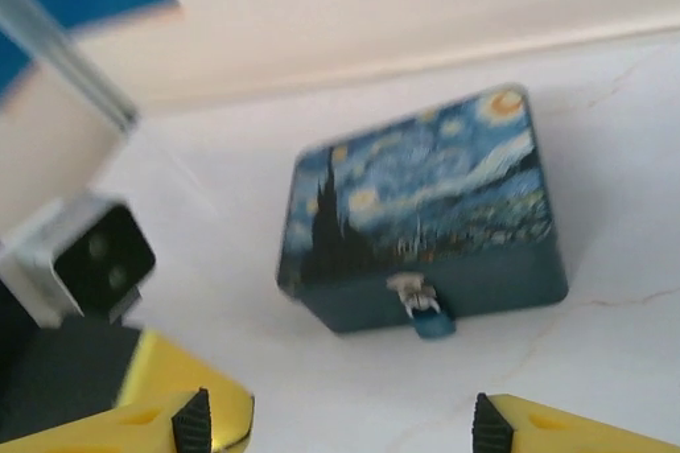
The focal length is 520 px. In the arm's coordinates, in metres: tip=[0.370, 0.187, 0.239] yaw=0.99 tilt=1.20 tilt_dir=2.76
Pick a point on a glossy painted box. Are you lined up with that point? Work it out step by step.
Glossy painted box: pixel (424, 213)
Going straight down, the gripper lands: below the image
Gap right in the image ≈ -0.018 m
Gap up in the image ≈ 0.176 m
Image right, in the arm's axes = (cos(yaw), sin(yaw)) = (cos(0.99), sin(0.99)) = (0.549, 0.836)
Image up, in the arm's axes = (-sin(yaw), cos(yaw)) = (-0.836, 0.549)
Move = gap right × image right + gap up × image up = -0.018 × (0.549, 0.836) + 0.176 × (-0.836, 0.549) = (-0.157, 0.082) m
Goal = tip + move = (0.370, 0.187) + (-0.157, 0.082) = (0.213, 0.269) m
Length of the move = √((-0.157)² + 0.082²) = 0.177 m
Lined up (within 0.02 m)? 0.177 ≥ 0.02, so no
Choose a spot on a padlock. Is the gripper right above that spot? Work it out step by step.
Padlock: pixel (429, 324)
Going straight down, the gripper lands: below the image
Gap right in the image ≈ -0.037 m
Gap up in the image ≈ 0.133 m
Image right, in the arm's axes = (cos(yaw), sin(yaw)) = (cos(0.99), sin(0.99)) = (0.549, 0.836)
Image up, in the arm's axes = (-sin(yaw), cos(yaw)) = (-0.836, 0.549)
Move = gap right × image right + gap up × image up = -0.037 × (0.549, 0.836) + 0.133 × (-0.836, 0.549) = (-0.132, 0.042) m
Goal = tip + move = (0.370, 0.187) + (-0.132, 0.042) = (0.238, 0.229) m
Length of the move = √((-0.132)² + 0.042²) = 0.139 m
Lined up (within 0.02 m)? 0.139 ≥ 0.02, so no
